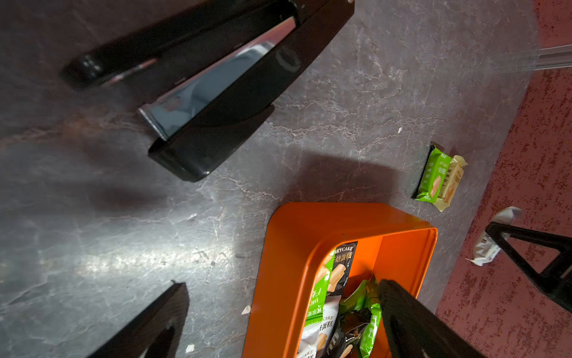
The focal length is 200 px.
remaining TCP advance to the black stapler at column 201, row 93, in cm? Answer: Estimated 4.1 cm.
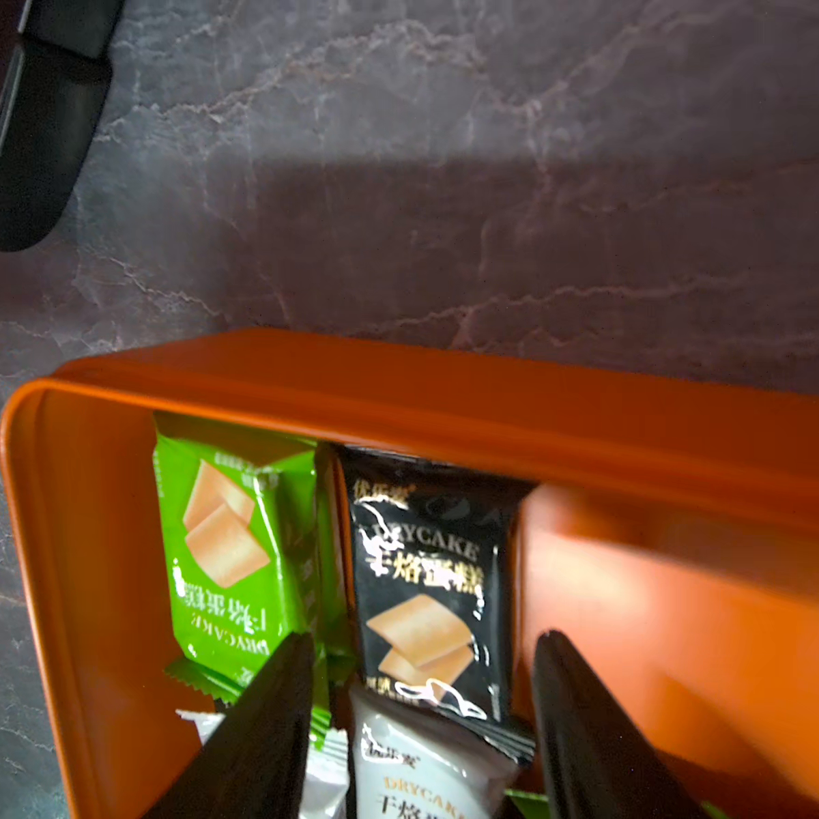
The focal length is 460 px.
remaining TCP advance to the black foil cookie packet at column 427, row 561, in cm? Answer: Estimated 2.2 cm.
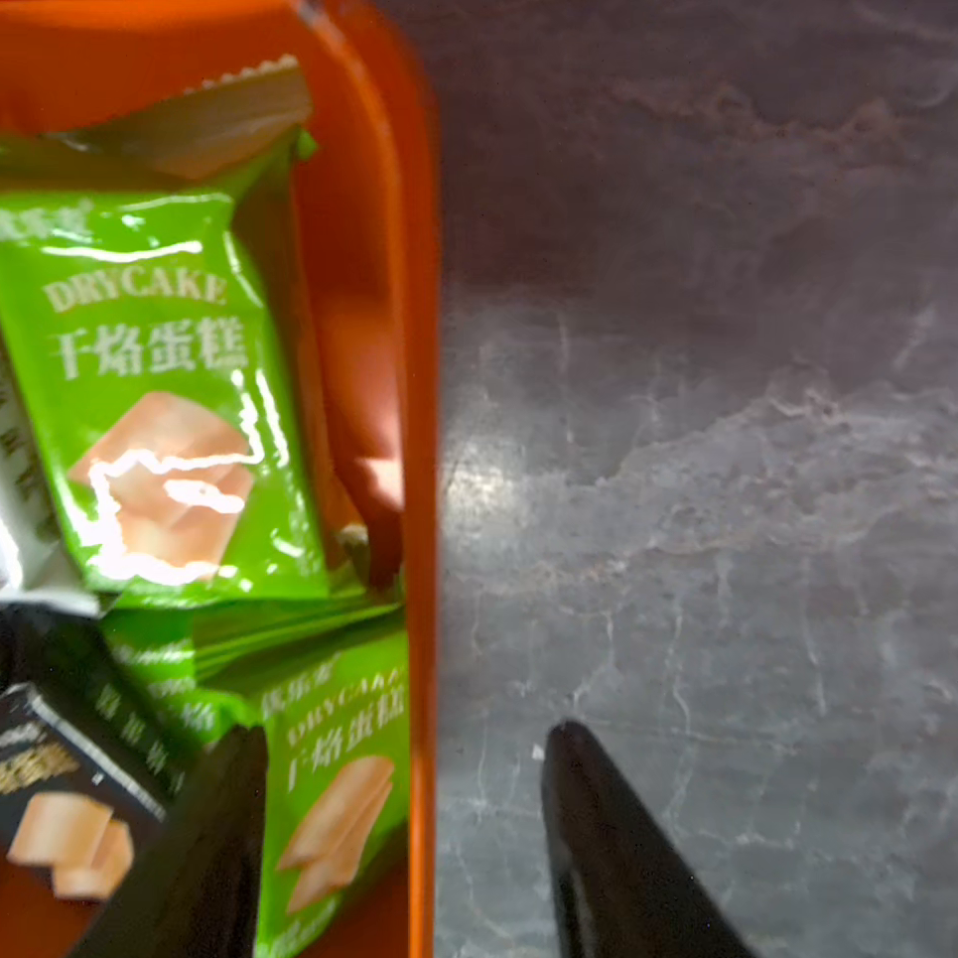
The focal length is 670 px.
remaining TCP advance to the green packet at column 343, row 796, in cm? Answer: Estimated 2.5 cm.
